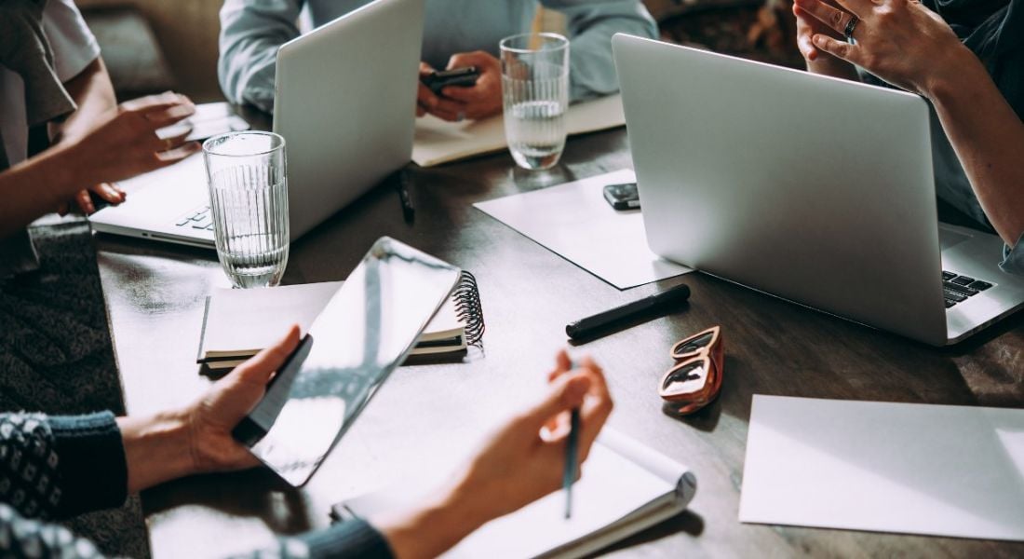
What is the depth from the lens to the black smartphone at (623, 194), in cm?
124.8
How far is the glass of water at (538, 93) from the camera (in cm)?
130.9
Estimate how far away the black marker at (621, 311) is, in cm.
96.3
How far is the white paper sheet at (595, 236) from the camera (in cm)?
118.2
